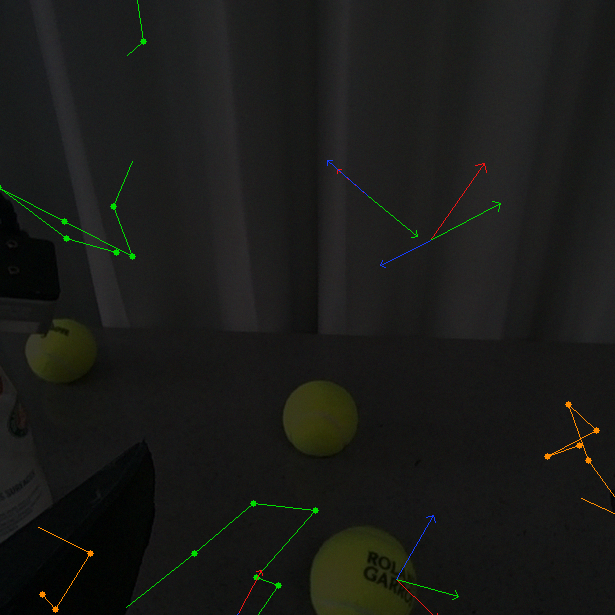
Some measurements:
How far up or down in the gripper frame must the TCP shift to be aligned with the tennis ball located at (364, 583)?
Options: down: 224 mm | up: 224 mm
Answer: down: 224 mm
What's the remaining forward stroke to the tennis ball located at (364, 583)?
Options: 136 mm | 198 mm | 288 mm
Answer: 136 mm
